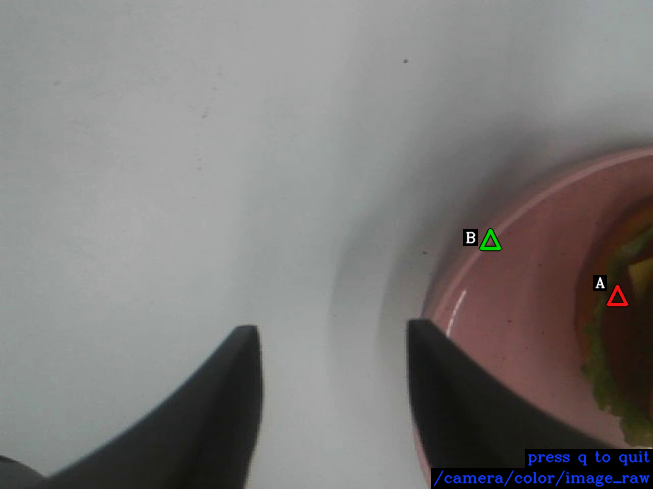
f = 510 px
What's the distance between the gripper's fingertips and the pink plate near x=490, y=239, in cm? About 12.8cm from the pink plate near x=490, y=239.
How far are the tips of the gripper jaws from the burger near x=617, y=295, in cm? I'd put it at 15.6cm.
